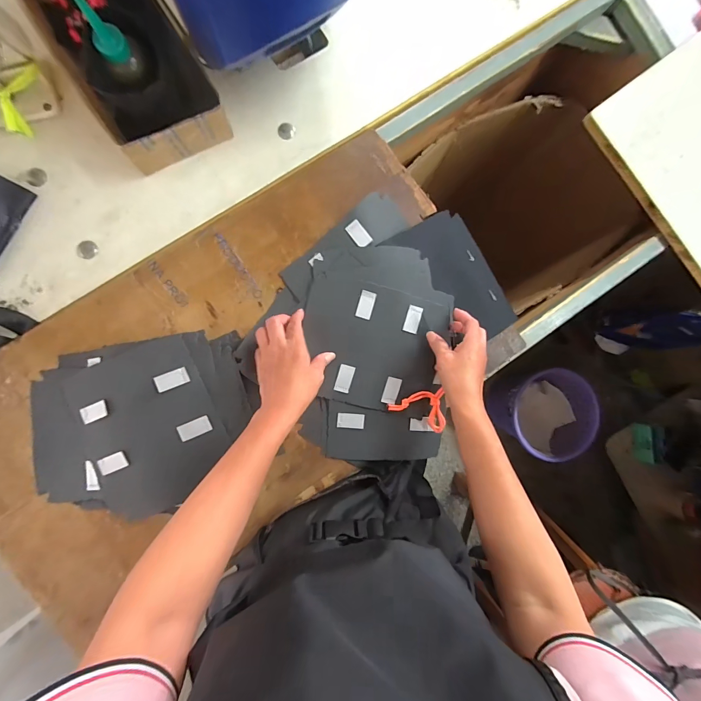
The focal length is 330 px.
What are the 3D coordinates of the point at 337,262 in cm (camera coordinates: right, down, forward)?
(-1.7, -12.2, 45.8)

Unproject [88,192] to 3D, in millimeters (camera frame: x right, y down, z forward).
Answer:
(-353, -214, 466)

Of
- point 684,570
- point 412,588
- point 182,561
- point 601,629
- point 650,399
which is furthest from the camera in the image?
point 650,399

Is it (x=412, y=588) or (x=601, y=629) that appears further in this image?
(x=601, y=629)

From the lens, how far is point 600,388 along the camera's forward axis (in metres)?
1.253

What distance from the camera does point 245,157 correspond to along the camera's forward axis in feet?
1.573

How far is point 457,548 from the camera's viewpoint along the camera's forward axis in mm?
415

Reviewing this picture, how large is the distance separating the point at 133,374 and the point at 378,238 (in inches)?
14.18

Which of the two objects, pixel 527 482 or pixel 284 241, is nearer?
pixel 284 241

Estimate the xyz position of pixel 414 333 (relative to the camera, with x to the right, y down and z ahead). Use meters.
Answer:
(0.090, -0.024, 0.455)

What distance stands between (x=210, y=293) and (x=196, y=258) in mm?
51

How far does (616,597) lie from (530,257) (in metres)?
0.813

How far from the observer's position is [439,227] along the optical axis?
0.484 metres

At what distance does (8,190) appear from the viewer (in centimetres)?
45.7

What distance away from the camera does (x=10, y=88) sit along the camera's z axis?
0.435m

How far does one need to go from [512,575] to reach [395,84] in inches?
25.52

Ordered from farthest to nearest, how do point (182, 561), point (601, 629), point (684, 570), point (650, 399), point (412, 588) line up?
point (650, 399) > point (684, 570) > point (601, 629) > point (182, 561) > point (412, 588)

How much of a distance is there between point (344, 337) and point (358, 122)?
12.71 inches

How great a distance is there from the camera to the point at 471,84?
1.676 ft

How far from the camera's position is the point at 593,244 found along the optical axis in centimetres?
78.6

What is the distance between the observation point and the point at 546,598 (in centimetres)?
28.7

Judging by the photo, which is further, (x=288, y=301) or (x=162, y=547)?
(x=288, y=301)

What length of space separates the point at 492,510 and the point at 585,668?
0.128 meters
